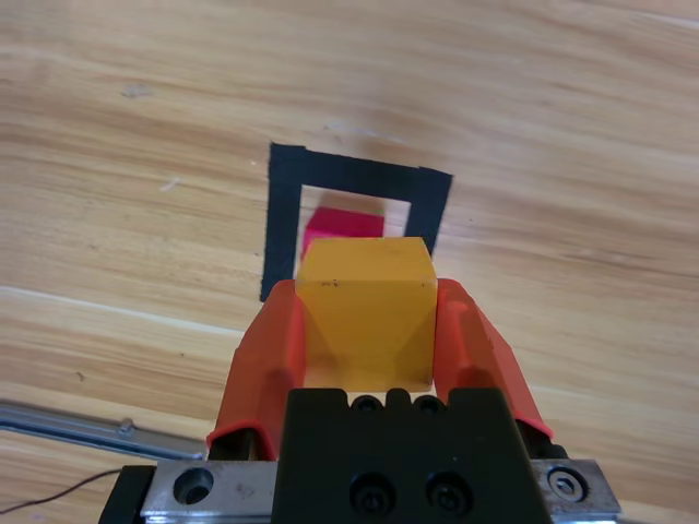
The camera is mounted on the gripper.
depth to the point at <329, 282>: 124 millimeters
depth to the point at <595, 293>: 255 millimeters
depth to the point at <591, 437>: 304 millimeters
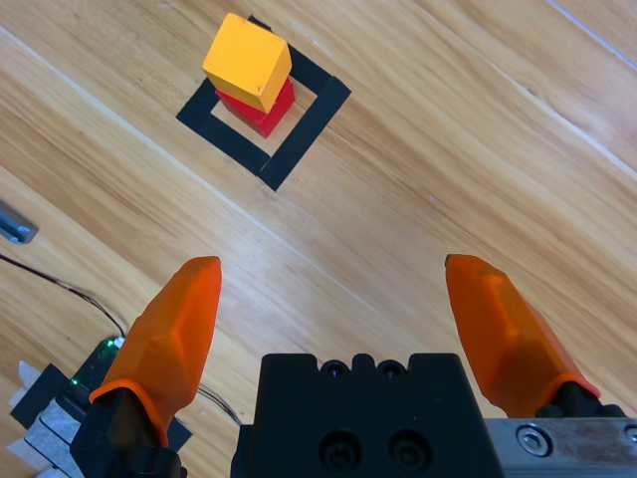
depth to the point at <140, 144>: 317 millimeters
depth to the point at <526, 181>: 318 millimeters
depth to the point at <628, 223>: 319 millimeters
